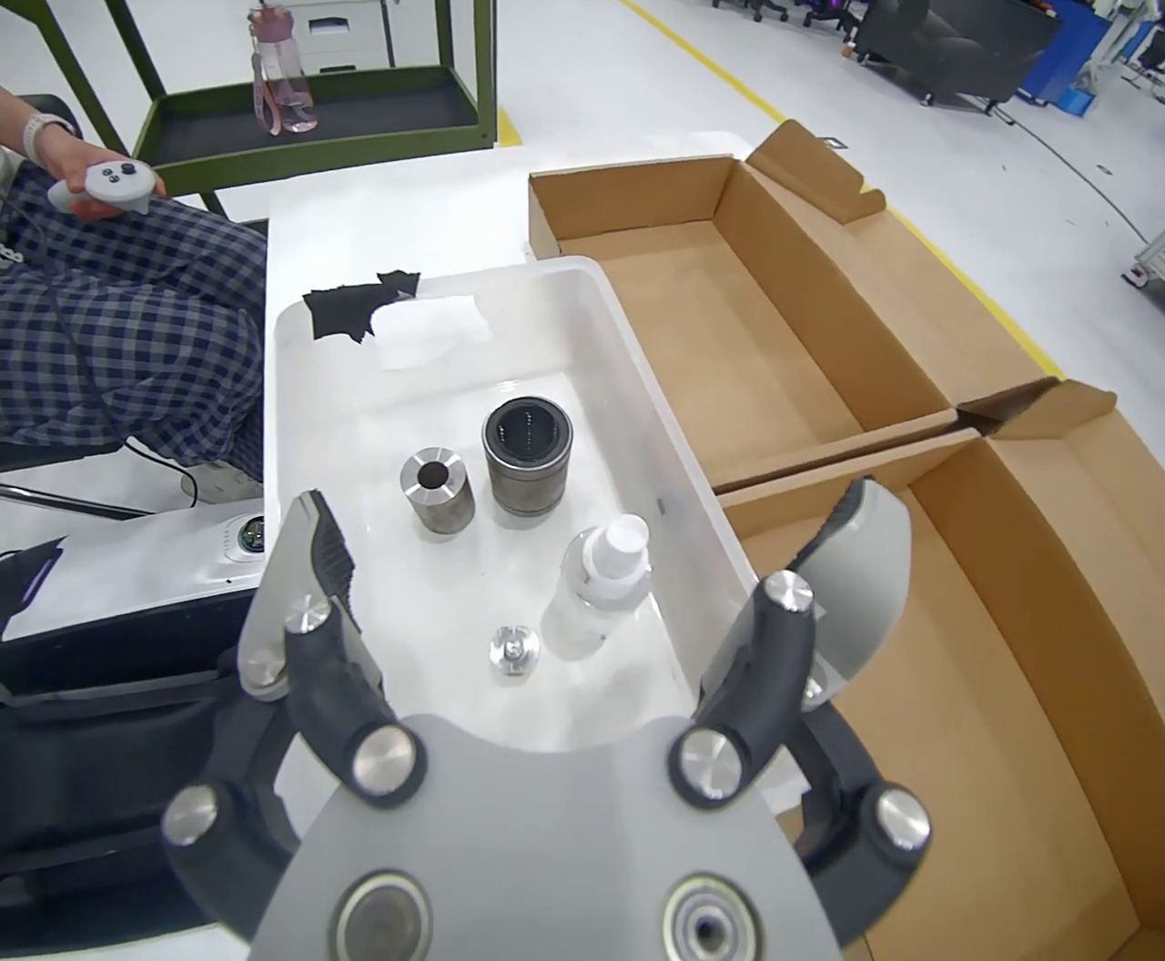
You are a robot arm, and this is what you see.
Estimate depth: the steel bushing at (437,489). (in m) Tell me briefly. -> The steel bushing at (437,489) sits 0.250 m from the camera.
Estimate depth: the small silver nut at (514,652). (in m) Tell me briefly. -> The small silver nut at (514,652) sits 0.211 m from the camera.
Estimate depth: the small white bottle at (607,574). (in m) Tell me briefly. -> The small white bottle at (607,574) sits 0.161 m from the camera.
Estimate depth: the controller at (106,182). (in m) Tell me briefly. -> The controller at (106,182) sits 0.430 m from the camera.
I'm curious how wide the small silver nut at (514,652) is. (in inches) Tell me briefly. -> To fit around the small silver nut at (514,652), the fingers should spread 1.0 in.
